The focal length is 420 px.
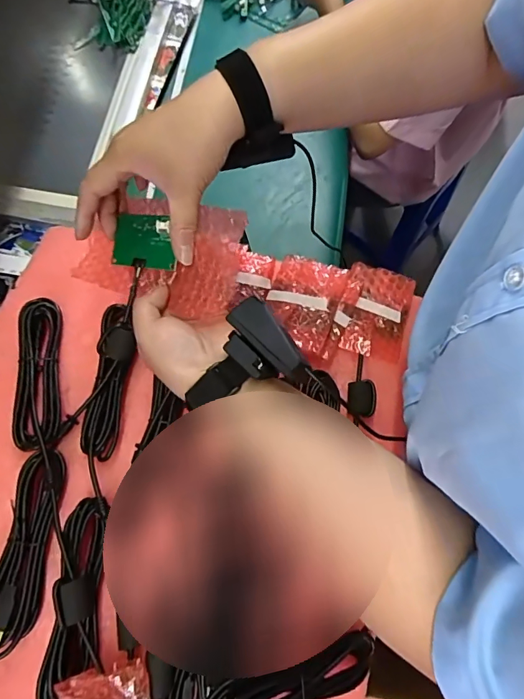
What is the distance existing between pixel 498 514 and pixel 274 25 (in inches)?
35.47

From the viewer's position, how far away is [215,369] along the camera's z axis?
31.0cm

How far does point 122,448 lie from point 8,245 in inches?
16.09

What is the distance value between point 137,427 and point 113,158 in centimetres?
23.4

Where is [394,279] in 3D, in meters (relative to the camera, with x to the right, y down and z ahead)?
(0.141, -0.074, 0.445)

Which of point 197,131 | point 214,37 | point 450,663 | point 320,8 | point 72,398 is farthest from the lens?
point 214,37

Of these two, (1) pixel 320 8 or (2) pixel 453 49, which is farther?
(1) pixel 320 8

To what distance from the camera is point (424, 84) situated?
12.37 inches

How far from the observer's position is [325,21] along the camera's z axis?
295 mm

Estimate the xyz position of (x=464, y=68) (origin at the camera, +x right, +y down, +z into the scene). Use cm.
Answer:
(14.8, -20.5, 30.7)

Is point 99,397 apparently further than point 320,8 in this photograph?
No

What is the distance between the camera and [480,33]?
294 millimetres

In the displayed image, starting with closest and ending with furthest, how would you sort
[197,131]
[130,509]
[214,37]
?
[197,131]
[130,509]
[214,37]

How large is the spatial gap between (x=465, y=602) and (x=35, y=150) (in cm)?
78.0

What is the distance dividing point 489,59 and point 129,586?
1.613ft

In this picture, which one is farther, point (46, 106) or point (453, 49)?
point (46, 106)

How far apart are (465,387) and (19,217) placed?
649 millimetres

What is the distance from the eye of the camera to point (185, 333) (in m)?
0.324

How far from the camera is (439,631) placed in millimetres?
214

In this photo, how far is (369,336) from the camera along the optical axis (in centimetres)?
42.1

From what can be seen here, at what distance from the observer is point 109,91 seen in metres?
0.705

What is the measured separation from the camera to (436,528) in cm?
24.1

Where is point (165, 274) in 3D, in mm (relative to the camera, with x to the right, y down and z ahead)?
(-83, -65, 361)
